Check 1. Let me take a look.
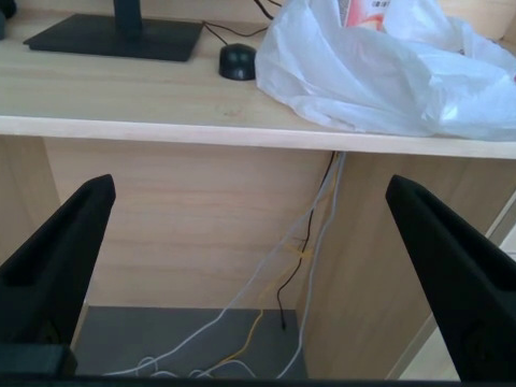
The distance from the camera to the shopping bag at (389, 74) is 11.4 inches.
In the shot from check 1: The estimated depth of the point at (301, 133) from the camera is 13.1 inches.
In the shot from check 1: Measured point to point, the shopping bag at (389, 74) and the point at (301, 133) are 3.4 inches apart.
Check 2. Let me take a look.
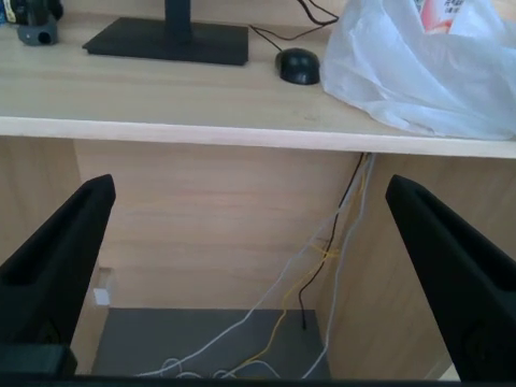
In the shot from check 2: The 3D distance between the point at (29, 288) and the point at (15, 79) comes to 16.3 inches.
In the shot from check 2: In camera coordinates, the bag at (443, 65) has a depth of 12.9 inches.
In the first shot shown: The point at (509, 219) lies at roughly 17.6 inches from the camera.
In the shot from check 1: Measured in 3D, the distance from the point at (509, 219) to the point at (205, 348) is 36.4 inches.
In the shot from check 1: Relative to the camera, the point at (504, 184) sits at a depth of 17.7 inches.
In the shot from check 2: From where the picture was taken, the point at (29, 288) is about 2.9 inches away.
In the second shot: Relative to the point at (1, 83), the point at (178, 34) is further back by 7.3 inches.
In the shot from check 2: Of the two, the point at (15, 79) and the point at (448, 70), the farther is the point at (15, 79).
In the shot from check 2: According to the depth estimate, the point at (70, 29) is 21.9 inches from the camera.
